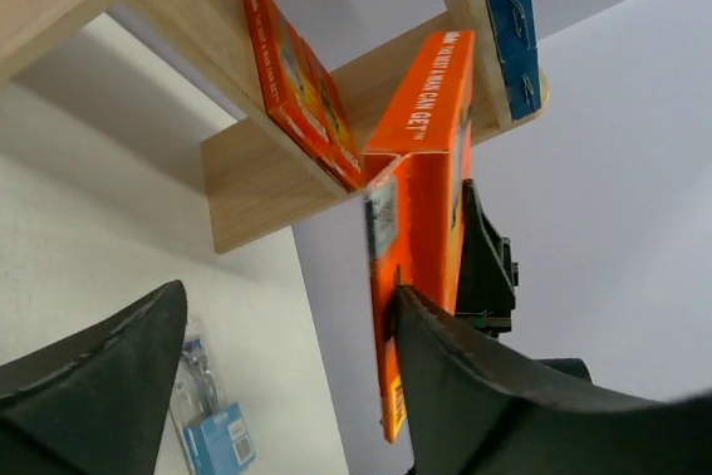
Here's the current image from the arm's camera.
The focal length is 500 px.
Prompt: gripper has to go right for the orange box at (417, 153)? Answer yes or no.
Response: Yes

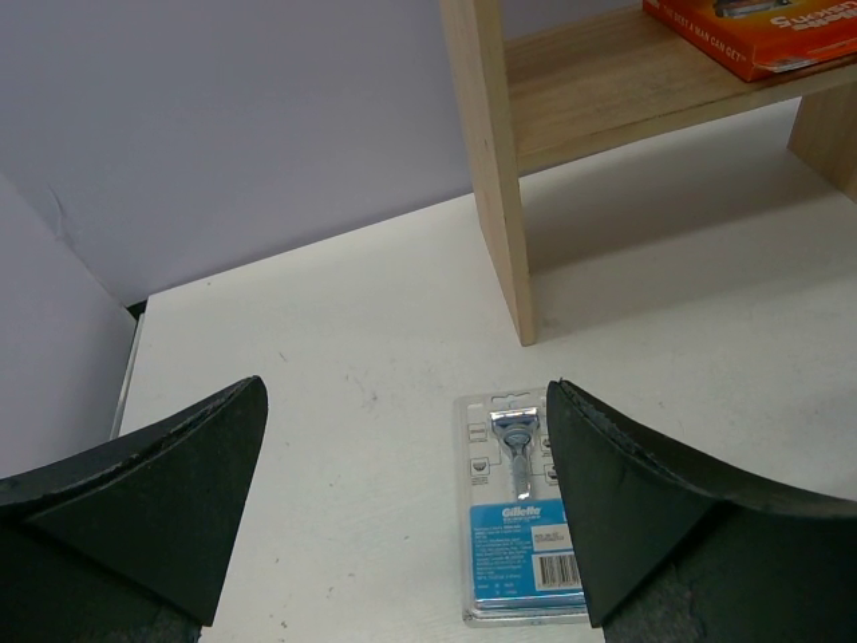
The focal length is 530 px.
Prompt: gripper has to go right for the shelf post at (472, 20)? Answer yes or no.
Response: Yes

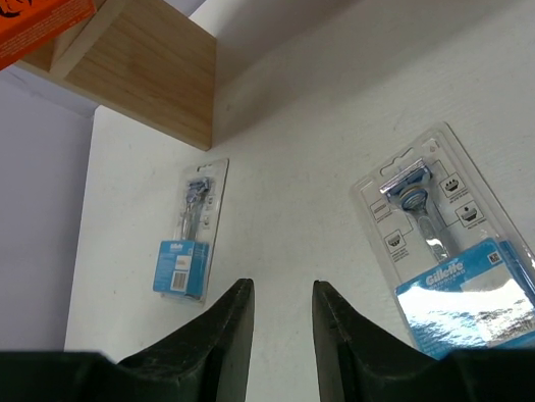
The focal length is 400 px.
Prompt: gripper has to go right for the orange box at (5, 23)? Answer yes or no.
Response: No

